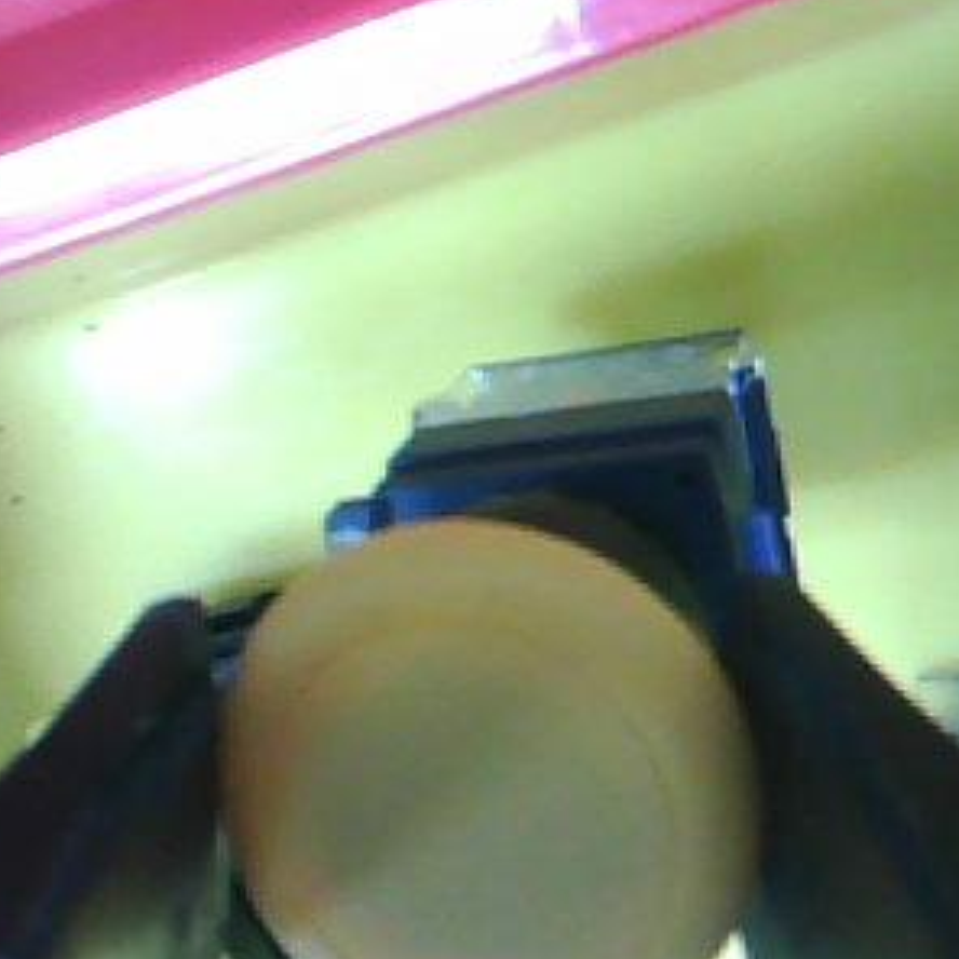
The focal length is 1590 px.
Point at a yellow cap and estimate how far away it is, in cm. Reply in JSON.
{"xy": [490, 769], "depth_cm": 9.9}
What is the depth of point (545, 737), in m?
0.098
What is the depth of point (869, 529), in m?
0.197
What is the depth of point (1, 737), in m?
0.222
